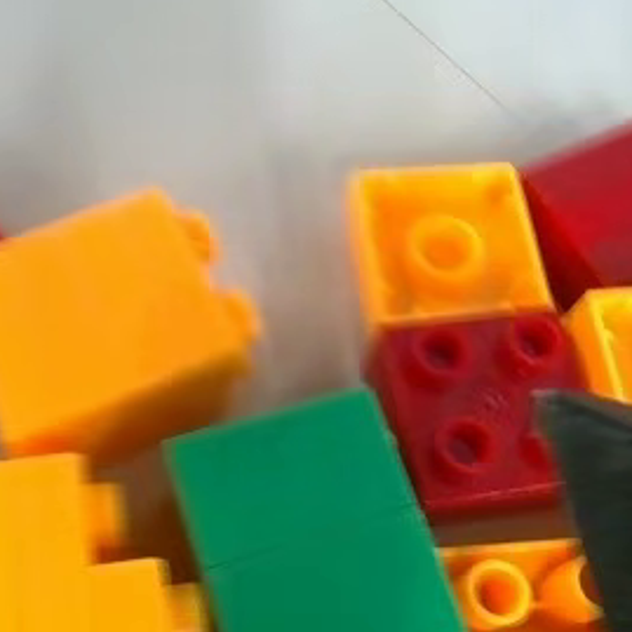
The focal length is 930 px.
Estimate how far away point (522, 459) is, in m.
0.14
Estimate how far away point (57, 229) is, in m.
0.14
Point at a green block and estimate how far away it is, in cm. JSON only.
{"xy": [308, 539], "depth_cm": 12.3}
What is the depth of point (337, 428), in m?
0.13
